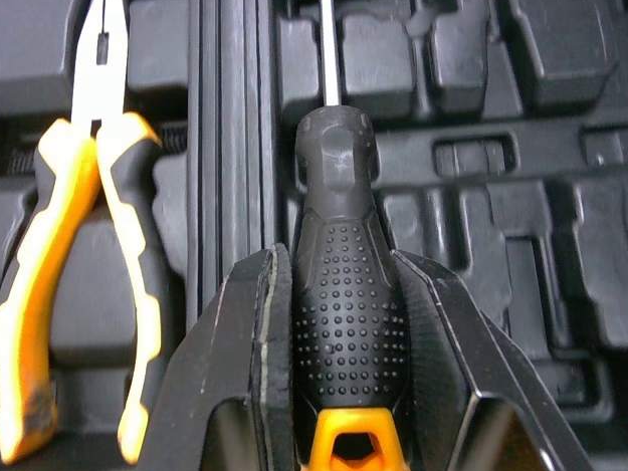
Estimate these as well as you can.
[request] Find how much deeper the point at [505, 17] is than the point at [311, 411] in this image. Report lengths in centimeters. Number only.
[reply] 4.8
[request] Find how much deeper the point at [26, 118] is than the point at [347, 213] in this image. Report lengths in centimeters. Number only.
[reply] 5.0
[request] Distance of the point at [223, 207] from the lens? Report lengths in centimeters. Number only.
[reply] 11.2
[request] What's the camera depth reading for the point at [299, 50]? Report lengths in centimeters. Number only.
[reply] 11.9
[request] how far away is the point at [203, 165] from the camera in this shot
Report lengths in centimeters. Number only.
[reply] 11.4
